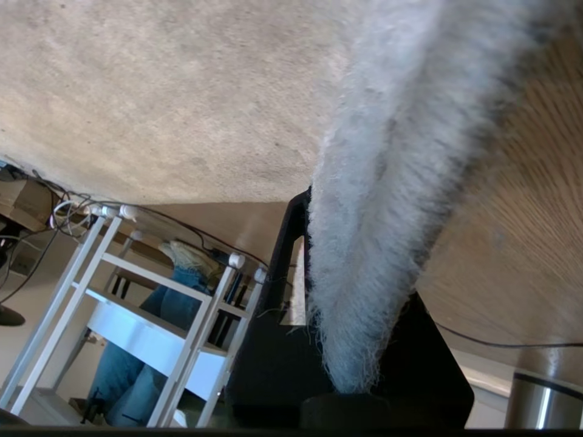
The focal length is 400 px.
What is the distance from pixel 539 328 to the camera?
63.9 centimetres

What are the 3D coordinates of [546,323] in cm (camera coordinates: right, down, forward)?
(39.4, 16.3, 59.8)

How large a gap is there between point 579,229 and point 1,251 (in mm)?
2005

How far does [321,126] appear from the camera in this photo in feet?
1.082

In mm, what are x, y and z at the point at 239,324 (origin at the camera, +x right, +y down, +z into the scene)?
(-169, 347, 1275)

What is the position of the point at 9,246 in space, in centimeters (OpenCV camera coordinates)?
(-122.1, 12.1, 169.6)

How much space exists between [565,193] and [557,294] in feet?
0.821

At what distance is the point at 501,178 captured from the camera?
300 millimetres

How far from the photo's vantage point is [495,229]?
38.1cm

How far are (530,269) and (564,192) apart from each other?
0.187 m

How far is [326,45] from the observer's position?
236mm

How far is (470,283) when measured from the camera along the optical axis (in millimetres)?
569

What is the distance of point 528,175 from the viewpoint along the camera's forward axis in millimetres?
281

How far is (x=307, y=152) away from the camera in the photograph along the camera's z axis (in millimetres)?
379

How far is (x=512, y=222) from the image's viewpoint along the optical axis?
35.4 centimetres
